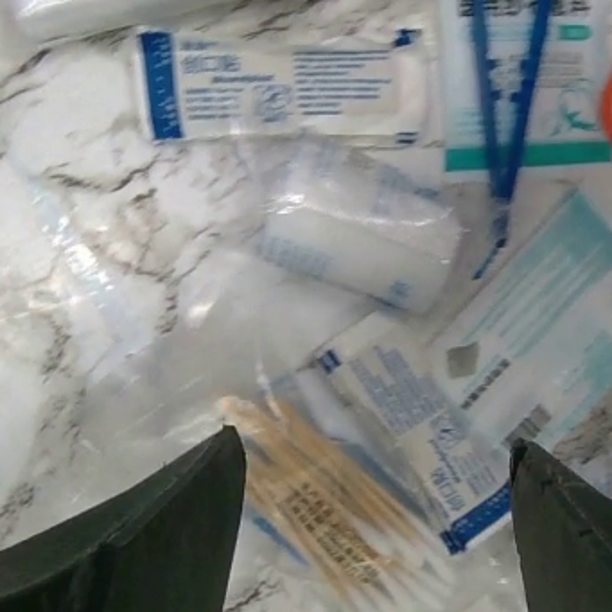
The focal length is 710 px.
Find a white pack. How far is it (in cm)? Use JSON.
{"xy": [205, 90], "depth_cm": 20.2}
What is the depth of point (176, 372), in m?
0.222
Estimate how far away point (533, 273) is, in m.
0.238
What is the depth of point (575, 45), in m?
0.227
